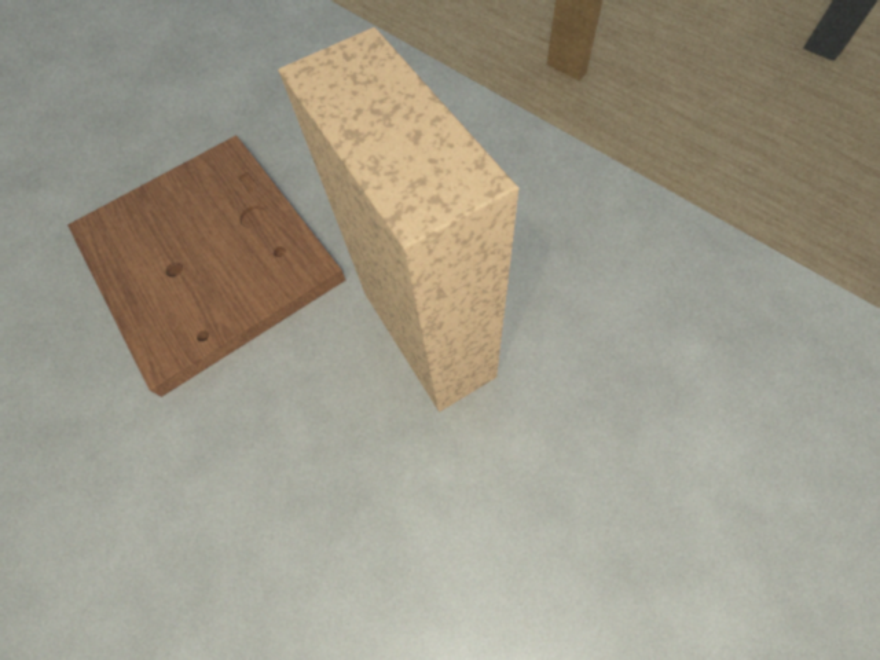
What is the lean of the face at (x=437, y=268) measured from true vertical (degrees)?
0
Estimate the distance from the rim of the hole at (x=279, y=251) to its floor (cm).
0.6
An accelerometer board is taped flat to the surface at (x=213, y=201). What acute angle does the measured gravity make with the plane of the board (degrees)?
90
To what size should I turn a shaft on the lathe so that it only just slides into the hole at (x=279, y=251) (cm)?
1.0
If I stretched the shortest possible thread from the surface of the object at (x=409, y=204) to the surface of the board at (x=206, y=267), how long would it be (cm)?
2.1
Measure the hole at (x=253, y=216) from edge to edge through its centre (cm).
2.4
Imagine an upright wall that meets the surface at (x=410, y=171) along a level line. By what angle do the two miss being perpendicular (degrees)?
0
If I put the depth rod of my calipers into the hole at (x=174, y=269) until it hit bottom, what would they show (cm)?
1.2
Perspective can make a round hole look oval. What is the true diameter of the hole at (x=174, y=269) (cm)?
1.4
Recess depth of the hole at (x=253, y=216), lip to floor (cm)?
0.4
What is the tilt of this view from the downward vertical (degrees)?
26
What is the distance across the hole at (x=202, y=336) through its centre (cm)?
0.9
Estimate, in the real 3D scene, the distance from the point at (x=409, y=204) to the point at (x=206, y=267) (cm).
27.9
